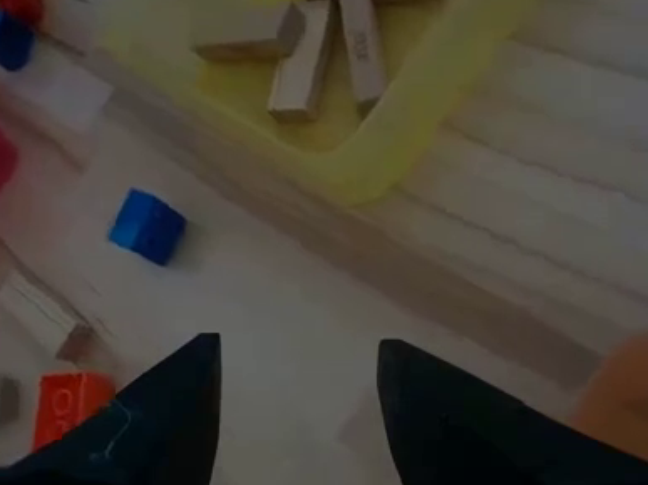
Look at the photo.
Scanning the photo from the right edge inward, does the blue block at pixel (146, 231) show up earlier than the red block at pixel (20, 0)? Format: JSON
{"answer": "yes"}
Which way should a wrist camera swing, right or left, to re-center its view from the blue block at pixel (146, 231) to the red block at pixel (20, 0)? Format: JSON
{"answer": "left"}
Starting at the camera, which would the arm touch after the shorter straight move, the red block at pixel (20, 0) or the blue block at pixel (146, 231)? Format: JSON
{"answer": "the blue block"}
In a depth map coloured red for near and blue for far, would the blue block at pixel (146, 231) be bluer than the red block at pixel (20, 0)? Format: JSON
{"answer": "no"}
